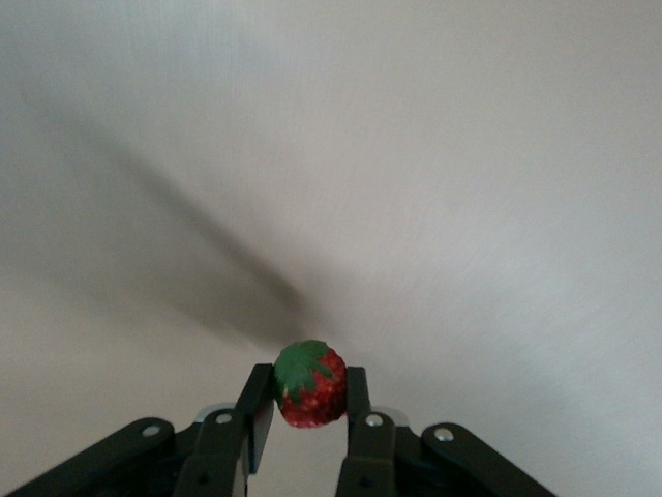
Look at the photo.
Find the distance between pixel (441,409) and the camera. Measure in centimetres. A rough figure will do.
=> 21 centimetres
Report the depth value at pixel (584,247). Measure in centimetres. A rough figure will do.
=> 19 centimetres
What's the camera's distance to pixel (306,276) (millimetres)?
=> 192 millimetres
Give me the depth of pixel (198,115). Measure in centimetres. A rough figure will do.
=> 18 centimetres
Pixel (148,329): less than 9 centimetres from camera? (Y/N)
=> N
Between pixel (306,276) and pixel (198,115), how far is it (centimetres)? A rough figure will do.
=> 9 centimetres
